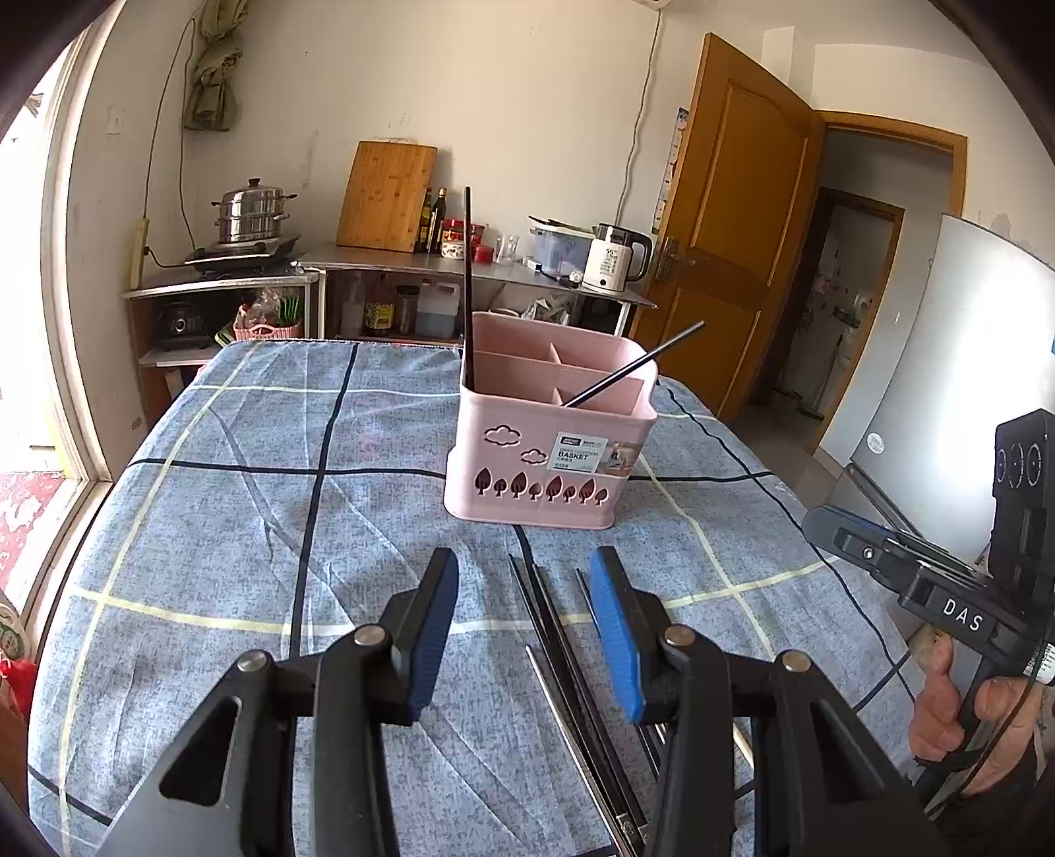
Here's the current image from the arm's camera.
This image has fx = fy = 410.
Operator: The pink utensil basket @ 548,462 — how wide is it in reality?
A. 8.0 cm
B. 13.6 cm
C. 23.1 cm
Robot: B
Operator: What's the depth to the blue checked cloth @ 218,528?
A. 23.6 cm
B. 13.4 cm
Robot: A
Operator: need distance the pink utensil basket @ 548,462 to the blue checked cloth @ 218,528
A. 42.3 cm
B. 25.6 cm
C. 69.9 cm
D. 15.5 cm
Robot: B
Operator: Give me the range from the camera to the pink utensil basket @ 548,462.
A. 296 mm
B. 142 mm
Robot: A
